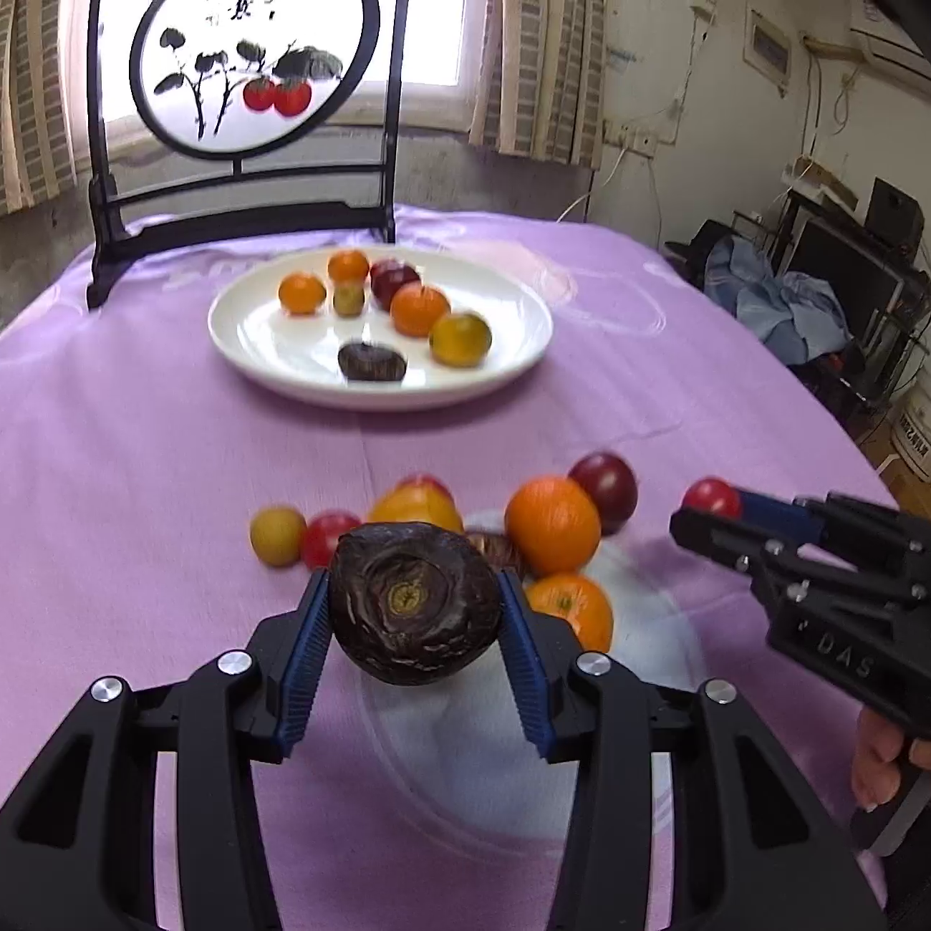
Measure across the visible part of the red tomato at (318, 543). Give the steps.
Real span ≈ 2.8 cm
Edge pixels: (304, 562), (344, 511)
Apparent span = sqrt((344 - 304)^2 + (562 - 511)^2) = 65 px
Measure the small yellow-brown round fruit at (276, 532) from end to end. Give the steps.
Real span ≈ 2.6 cm
Edge pixels: (270, 565), (281, 506)
Apparent span = sqrt((281 - 270)^2 + (565 - 506)^2) = 60 px
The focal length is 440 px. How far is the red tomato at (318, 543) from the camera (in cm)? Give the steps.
Distance from the camera = focal length * real span / apparent span = 440 * 2.8 / 65 = 19.0 cm
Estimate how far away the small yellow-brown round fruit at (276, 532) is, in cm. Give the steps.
Distance from the camera = focal length * real span / apparent span = 440 * 2.6 / 60 = 19.1 cm
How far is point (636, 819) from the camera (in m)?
0.038
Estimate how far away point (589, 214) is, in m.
1.029
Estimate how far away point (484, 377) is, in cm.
23.7
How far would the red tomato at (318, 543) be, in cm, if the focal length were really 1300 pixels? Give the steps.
Distance from the camera = focal length * real span / apparent span = 1300 * 2.8 / 65 = 56.0 cm
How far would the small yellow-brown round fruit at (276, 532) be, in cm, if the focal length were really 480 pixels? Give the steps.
Distance from the camera = focal length * real span / apparent span = 480 * 2.6 / 60 = 20.8 cm
